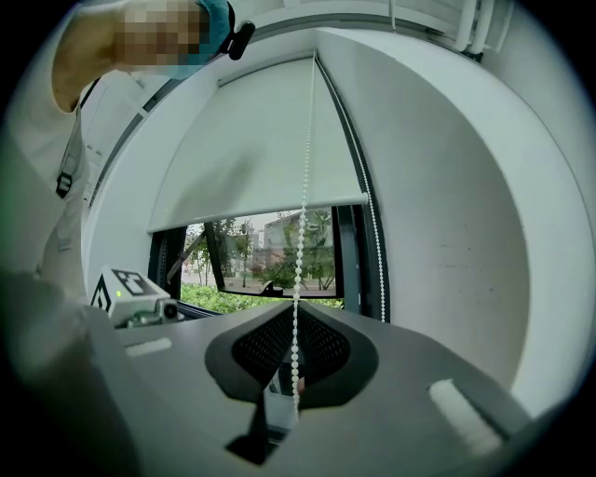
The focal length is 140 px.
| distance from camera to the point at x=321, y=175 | 11.2 inches |
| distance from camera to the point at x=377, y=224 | 9.9 inches |
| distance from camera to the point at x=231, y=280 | 26.6 inches |
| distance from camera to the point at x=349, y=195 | 10.3 inches |
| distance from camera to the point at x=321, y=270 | 23.4 inches |
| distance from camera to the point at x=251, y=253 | 25.8 inches |
